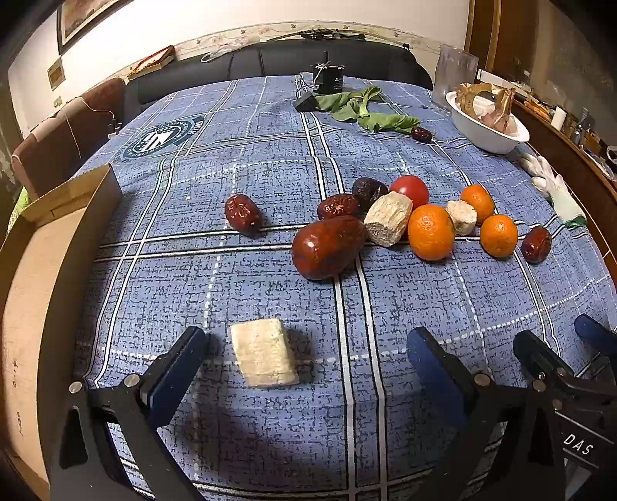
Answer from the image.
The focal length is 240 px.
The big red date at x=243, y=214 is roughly 2.1 cm across.
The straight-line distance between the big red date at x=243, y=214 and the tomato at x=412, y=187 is 11.6 cm.
